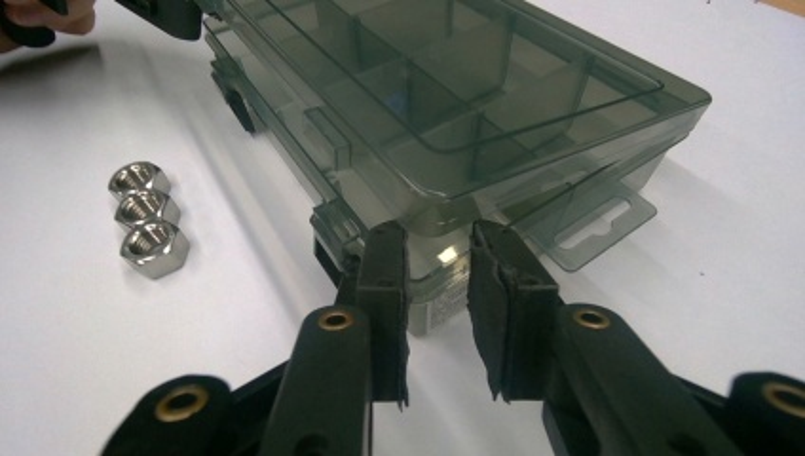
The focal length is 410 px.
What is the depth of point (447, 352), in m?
0.14
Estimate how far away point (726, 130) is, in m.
0.21
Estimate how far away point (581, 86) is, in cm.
17.7
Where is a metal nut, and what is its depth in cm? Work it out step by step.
Pixel: (141, 175)
Edges: (108, 183), (164, 176)
Span in the image = sqrt((164 - 108)^2 + (183 - 176)^2) = 56 px
True span ≈ 2.4 cm
Distance = focal length * true span / span in the image = 410 * 2.4 / 56 = 17.6 cm
